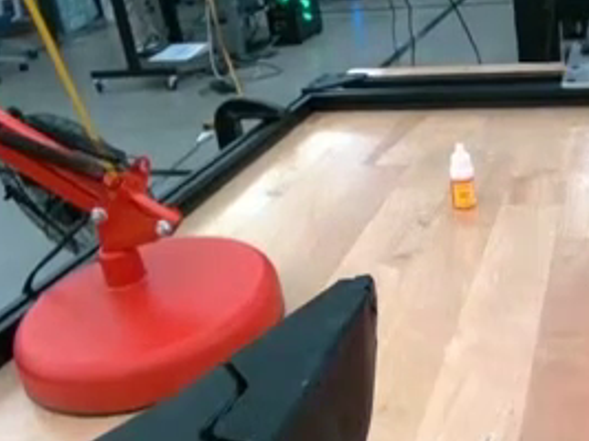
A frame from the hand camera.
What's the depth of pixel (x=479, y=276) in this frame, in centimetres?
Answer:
43.9 centimetres
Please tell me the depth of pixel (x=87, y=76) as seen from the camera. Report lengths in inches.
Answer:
147.2 inches
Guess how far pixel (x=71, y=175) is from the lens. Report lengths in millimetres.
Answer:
421 millimetres
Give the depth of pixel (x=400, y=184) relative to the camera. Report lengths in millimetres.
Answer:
589 millimetres
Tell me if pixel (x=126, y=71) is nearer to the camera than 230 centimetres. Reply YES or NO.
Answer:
NO
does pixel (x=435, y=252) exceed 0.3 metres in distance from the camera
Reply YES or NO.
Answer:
YES
